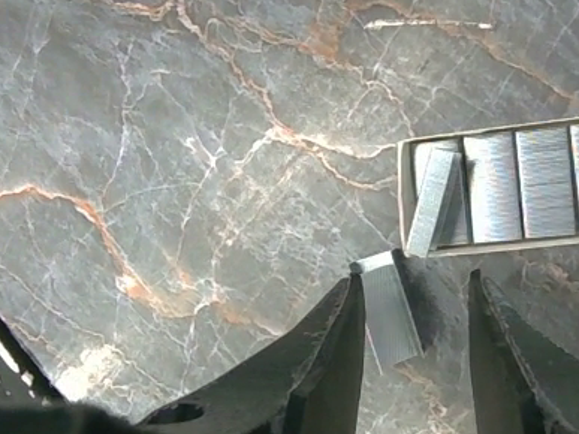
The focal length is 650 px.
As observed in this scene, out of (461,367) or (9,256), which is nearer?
(461,367)

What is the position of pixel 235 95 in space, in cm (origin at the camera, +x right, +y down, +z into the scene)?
(-1.4, -3.4, 18.7)

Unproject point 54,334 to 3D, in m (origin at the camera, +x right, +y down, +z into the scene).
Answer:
(-0.071, 0.036, 0.218)

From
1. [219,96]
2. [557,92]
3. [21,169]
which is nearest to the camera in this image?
[557,92]

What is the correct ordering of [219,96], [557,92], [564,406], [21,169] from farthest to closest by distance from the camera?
[21,169]
[219,96]
[557,92]
[564,406]

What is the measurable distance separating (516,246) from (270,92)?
0.260 ft

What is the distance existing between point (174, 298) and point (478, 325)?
0.347 ft

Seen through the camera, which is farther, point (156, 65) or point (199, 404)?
point (156, 65)

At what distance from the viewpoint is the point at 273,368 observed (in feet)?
0.303

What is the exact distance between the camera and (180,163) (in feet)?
0.642

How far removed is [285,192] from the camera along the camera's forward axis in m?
0.184

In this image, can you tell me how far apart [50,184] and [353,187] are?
0.315ft

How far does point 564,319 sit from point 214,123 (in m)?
0.110

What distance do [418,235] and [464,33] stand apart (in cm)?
5.5

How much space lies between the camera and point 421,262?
17.1 cm

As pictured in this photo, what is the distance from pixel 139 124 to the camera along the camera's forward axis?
0.655 feet

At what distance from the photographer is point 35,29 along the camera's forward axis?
0.211m

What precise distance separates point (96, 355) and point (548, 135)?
149 mm

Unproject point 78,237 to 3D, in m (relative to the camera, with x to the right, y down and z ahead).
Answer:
(-0.062, 0.006, 0.211)

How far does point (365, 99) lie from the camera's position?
0.173 m

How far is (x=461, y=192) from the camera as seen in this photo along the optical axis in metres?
0.159

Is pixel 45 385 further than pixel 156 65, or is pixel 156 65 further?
pixel 45 385

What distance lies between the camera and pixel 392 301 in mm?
173
